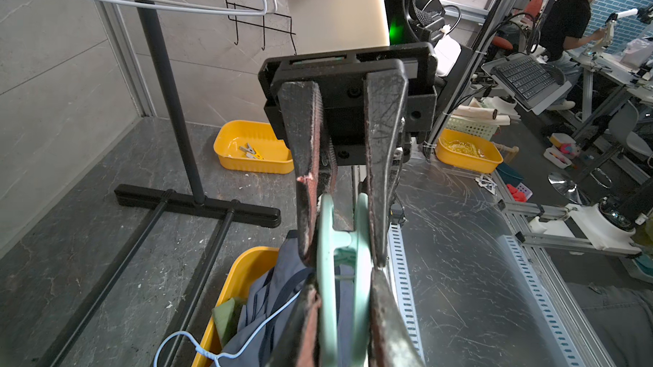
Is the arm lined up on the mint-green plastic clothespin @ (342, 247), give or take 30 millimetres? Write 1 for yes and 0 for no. 1
